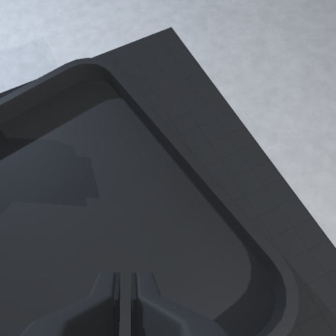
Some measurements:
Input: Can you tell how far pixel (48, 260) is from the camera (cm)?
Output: 24.1 cm, roughly.
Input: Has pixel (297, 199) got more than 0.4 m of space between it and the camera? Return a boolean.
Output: false
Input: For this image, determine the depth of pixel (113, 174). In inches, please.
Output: The camera is 10.8 in from pixel (113, 174).
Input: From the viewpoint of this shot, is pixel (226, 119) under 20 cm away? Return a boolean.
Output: false
